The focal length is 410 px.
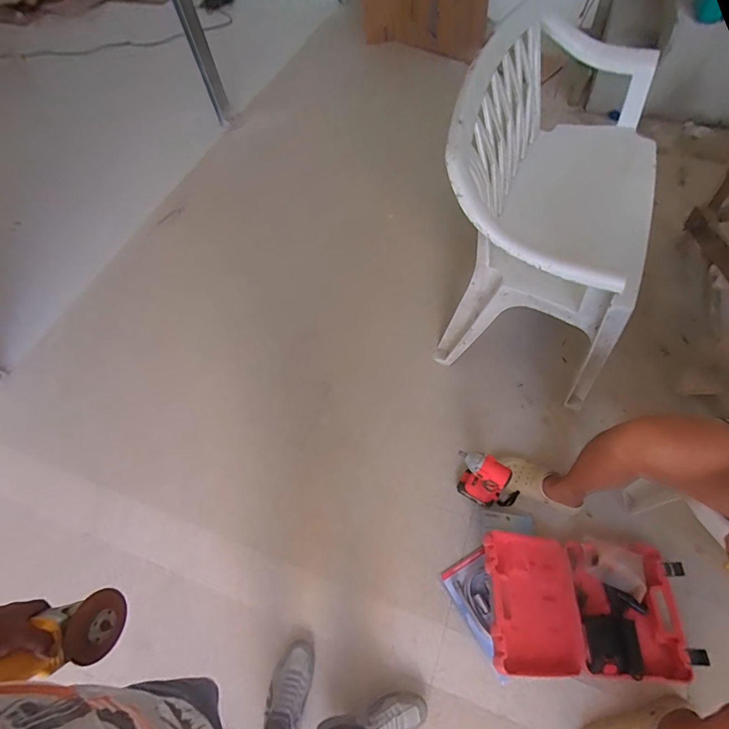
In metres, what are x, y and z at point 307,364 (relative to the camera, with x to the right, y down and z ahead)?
(-0.264, 0.004, 1.929)

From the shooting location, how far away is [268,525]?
131.3 cm

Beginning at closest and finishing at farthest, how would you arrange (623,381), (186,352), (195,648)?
(195,648)
(623,381)
(186,352)

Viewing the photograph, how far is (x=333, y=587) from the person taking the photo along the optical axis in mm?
1179

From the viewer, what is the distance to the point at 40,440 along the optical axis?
1.60 m

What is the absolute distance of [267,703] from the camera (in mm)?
1003

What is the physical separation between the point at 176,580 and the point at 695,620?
145.0 centimetres

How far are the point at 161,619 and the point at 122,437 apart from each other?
2.301 ft

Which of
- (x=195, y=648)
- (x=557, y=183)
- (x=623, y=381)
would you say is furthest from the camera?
(x=623, y=381)

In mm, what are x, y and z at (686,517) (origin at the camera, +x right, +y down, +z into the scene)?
(955, 453, 1149)

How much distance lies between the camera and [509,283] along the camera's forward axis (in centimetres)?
113.0

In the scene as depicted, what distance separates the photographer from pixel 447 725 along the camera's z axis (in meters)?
0.98

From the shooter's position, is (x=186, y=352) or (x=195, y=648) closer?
(x=195, y=648)

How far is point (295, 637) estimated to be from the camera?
1.11 meters

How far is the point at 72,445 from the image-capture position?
5.182 feet

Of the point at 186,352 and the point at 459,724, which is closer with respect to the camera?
the point at 459,724

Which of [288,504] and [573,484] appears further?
[288,504]

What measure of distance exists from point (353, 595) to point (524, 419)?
30.27 inches

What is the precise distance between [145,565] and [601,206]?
184.3 cm

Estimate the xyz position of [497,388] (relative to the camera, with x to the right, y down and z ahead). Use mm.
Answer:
(475, 89, 1422)

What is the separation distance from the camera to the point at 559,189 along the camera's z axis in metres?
1.37

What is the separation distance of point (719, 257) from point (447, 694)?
1.52 metres

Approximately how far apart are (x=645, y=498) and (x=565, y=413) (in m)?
0.33
